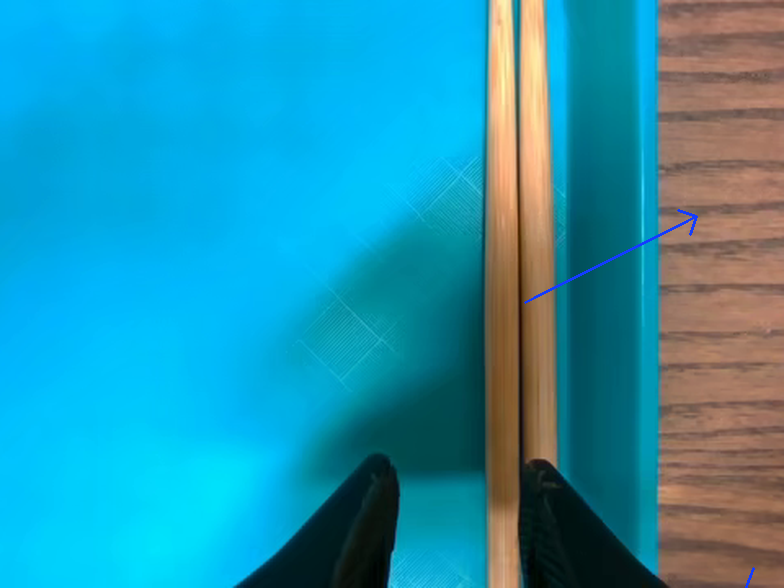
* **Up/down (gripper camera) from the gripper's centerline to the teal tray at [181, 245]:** up
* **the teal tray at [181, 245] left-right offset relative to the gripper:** left by 60 millimeters
